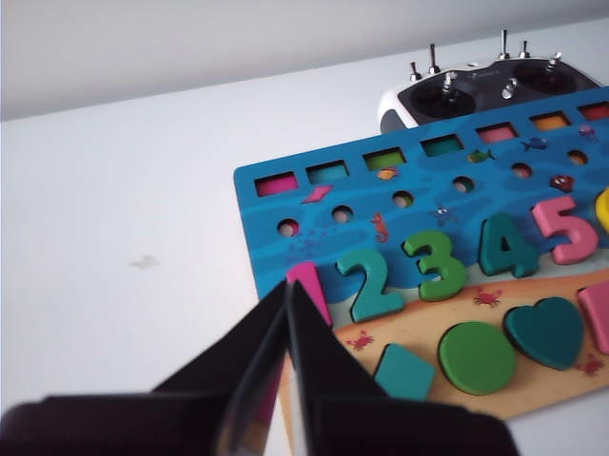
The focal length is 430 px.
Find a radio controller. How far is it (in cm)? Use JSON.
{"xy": [485, 90], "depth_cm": 36.6}
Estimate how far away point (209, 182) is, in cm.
40.4
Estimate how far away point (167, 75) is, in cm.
54.4
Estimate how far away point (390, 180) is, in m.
0.290
